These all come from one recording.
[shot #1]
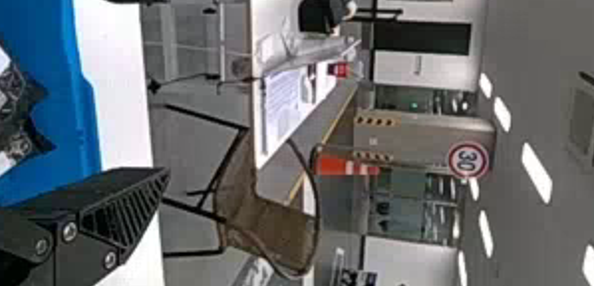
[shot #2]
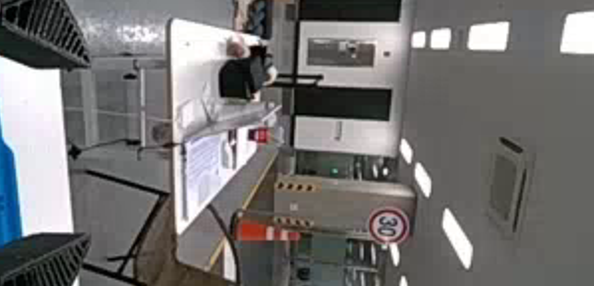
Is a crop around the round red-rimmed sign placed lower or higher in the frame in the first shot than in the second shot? higher
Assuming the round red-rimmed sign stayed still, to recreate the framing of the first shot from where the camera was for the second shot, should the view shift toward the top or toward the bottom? toward the bottom
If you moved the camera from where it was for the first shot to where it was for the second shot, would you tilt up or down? up
